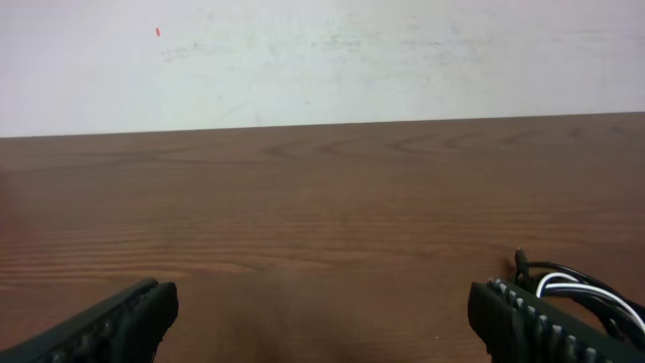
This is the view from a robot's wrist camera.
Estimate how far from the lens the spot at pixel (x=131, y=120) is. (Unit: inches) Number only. 22.7
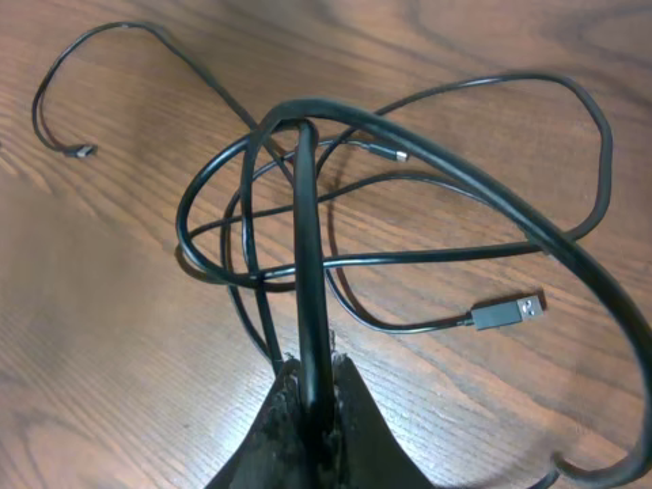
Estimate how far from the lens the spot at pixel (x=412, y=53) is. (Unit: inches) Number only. 12.5
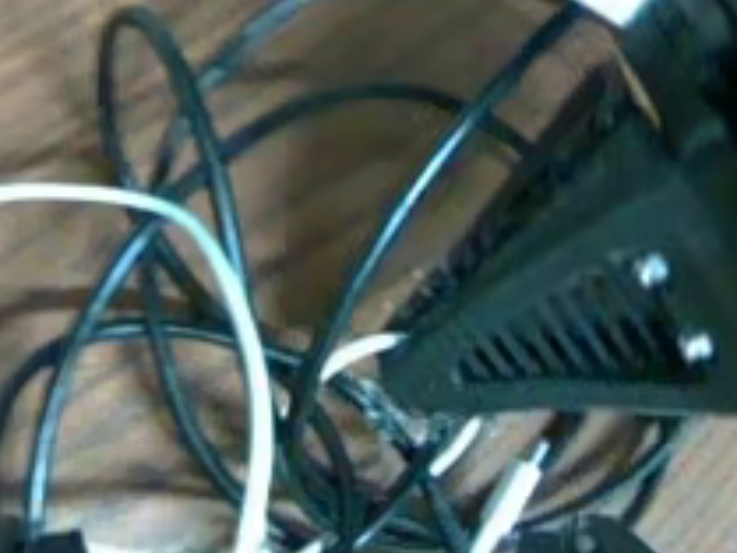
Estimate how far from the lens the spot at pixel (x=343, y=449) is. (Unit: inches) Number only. 10.7
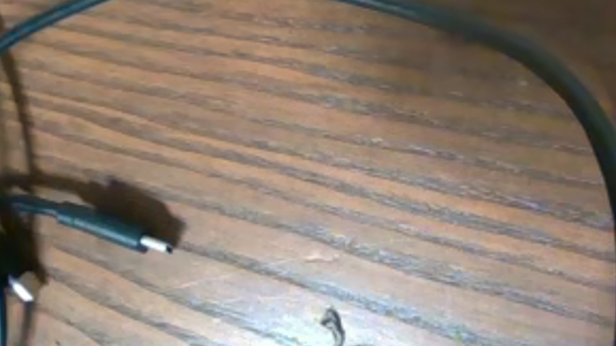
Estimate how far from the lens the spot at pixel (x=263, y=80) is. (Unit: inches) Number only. 6.9
